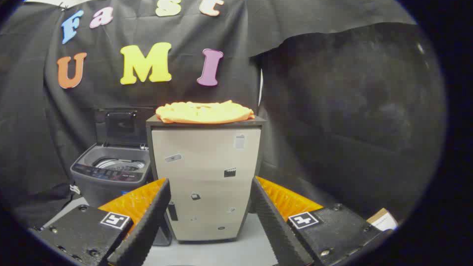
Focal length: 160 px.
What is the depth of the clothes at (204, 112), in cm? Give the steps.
Real span ≈ 31.1 cm
Opposite edges: (155, 114), (253, 111)
Apparent span = √((253 − 155)² + (114 − 111)²) = 98 px
Depth = focal length × real span ÷ apparent span = 160 × 31.1 ÷ 98 = 50.8 cm
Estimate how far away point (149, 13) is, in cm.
85.6
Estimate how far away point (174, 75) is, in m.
1.021
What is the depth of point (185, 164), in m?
0.481
